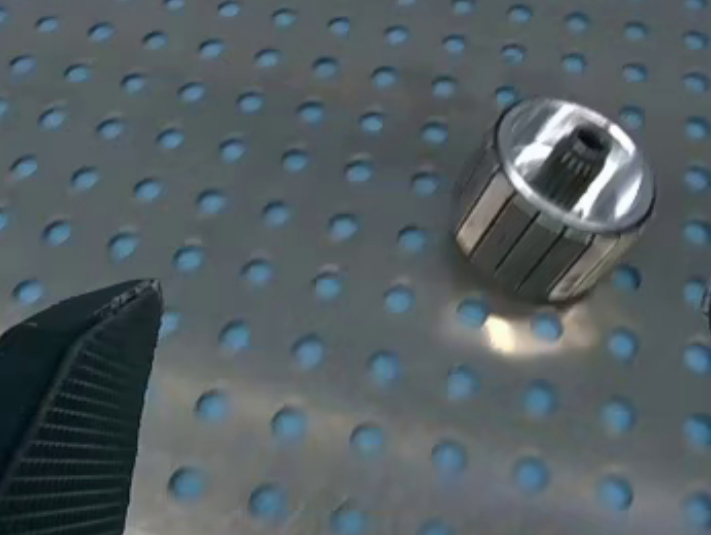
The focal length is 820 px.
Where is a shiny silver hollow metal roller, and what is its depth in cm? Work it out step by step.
Position in the image: (557, 192)
Endpoints: (496, 285), (608, 117)
Span in the image = sqrt((608 - 496)**2 + (285 - 117)**2) = 202 px
Physical span ~ 5.1 cm
Distance = focal length * physical span / span in the image = 820 * 5.1 / 202 = 20.7 cm
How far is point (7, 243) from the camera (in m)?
0.22
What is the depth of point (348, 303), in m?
0.21
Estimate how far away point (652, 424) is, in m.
0.19
